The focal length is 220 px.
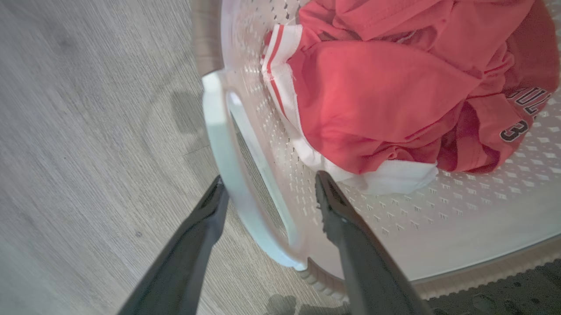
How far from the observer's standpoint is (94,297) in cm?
35.5

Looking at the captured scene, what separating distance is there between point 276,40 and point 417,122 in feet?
0.41

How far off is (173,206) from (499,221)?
332 mm

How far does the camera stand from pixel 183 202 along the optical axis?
28.9cm

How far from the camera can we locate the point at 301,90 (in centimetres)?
16.4

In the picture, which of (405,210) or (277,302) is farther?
(277,302)

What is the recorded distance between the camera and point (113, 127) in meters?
0.25

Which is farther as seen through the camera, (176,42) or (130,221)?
(130,221)

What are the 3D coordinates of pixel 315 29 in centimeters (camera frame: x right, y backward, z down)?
(2.8, -16.2, -9.3)

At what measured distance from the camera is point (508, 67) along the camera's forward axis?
17.6cm

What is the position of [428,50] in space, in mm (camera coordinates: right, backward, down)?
(112, -156, -76)

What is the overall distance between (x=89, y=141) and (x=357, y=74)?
312mm

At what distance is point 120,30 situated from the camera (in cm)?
21.4

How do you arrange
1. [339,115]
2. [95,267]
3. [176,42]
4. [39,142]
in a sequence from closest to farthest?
1. [339,115]
2. [176,42]
3. [39,142]
4. [95,267]

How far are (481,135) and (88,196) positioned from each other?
0.45 m

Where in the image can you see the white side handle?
[219,131]

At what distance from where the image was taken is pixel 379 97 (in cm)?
15.9

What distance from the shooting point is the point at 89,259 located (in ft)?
1.07
